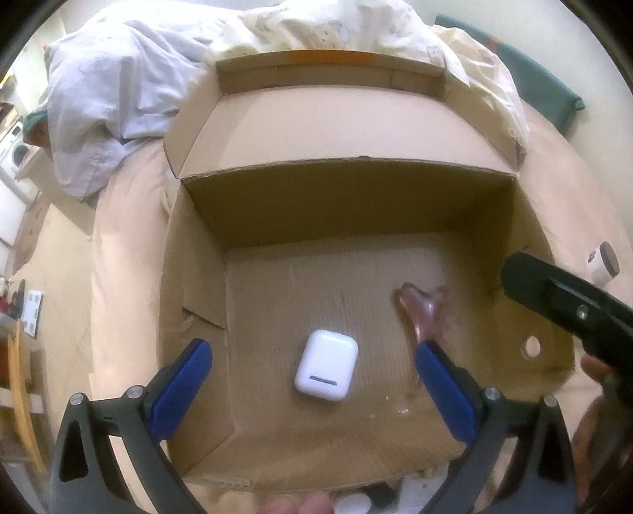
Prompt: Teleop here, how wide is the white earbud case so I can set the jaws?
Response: For the white earbud case, the width is 42 millimeters.

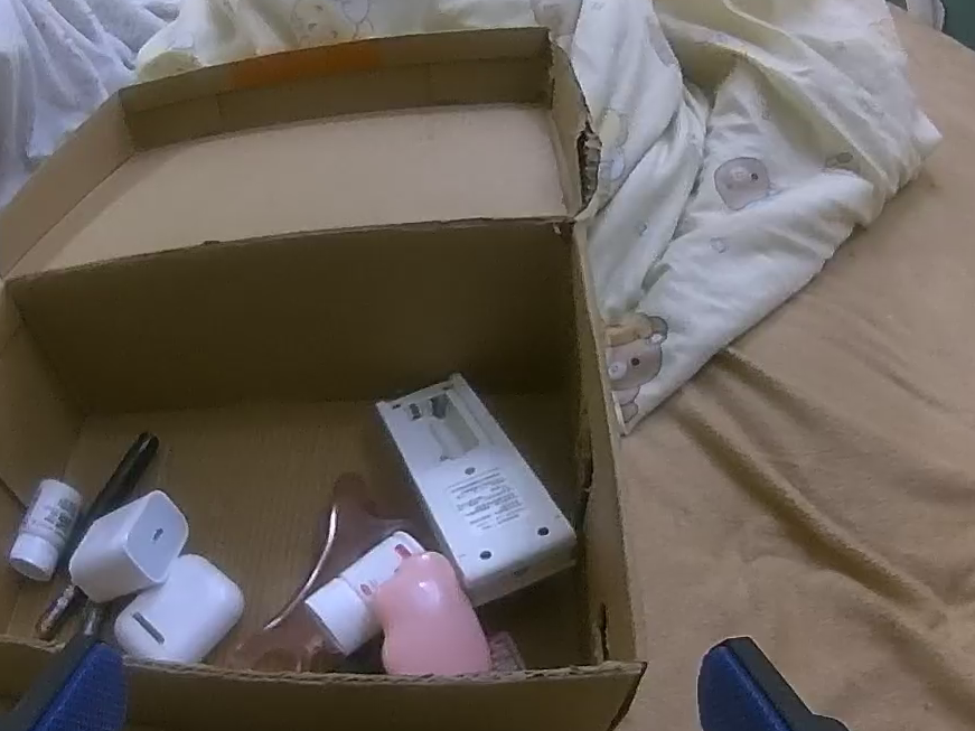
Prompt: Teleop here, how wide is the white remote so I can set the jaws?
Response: For the white remote, the width is 46 millimeters.

